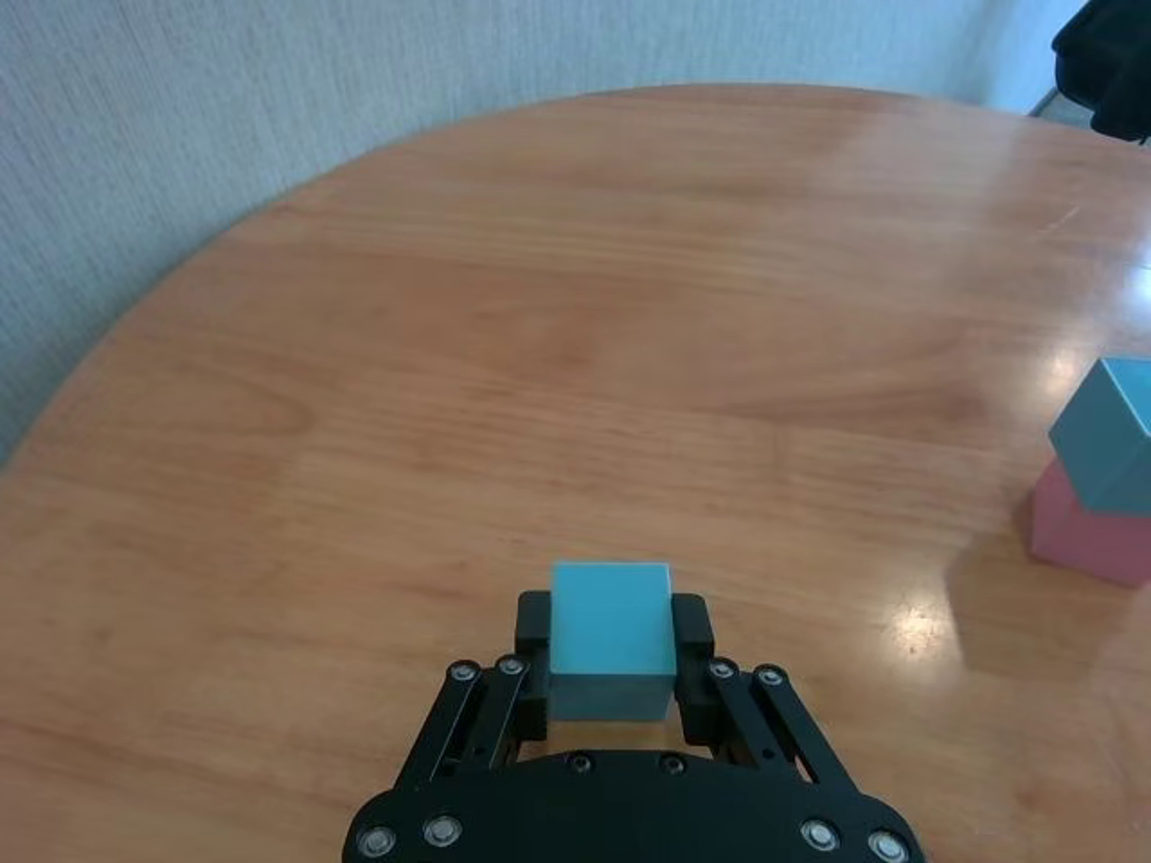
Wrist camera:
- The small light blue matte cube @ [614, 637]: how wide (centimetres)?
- about 2.9 cm
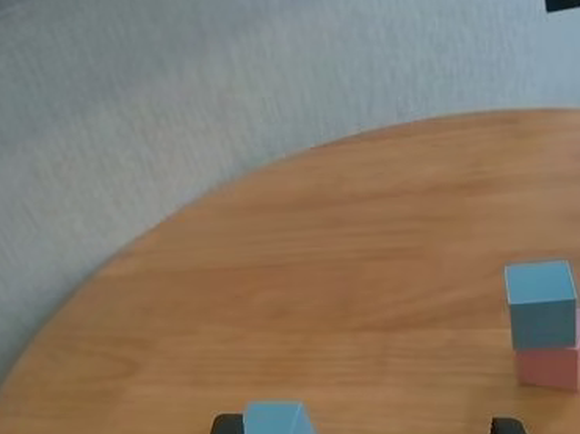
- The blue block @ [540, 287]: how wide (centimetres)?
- about 3.0 cm
